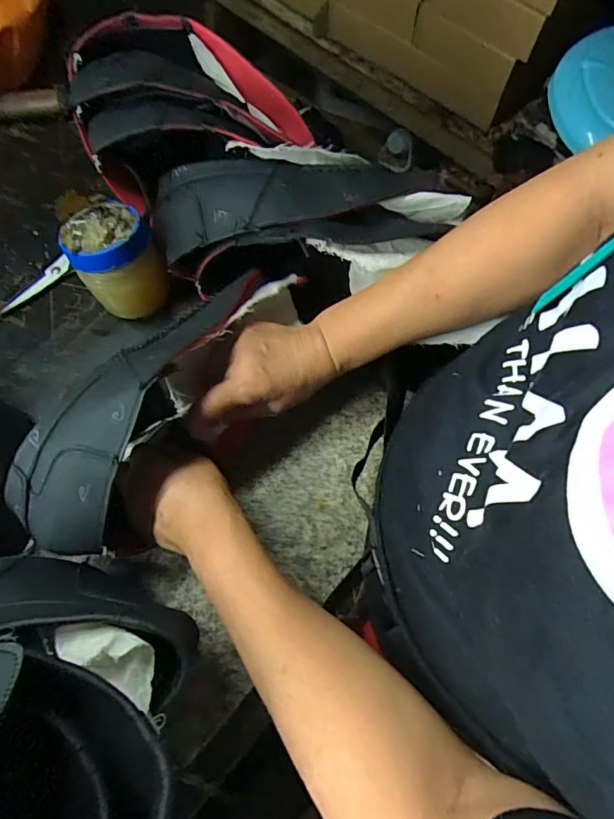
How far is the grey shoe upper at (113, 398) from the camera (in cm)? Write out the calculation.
Edges: (253, 271), (49, 553)
Physical size: about 26.9 cm
Apparent size = sqrt((253 - 49)^2 + (553 - 271)^2) = 348 px
Focal length: about 480 px
Depth = focal length * physical size / apparent size = 480 * 26.9 / 348 = 37.1 cm
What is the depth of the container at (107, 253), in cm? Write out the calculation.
Edges: (84, 208), (155, 313)
Physical size: about 12.3 cm
Apparent size = sqrt((155 - 84)^2 + (313 - 208)^2) = 127 px
Depth = focal length * physical size / apparent size = 480 * 12.3 / 127 = 46.5 cm
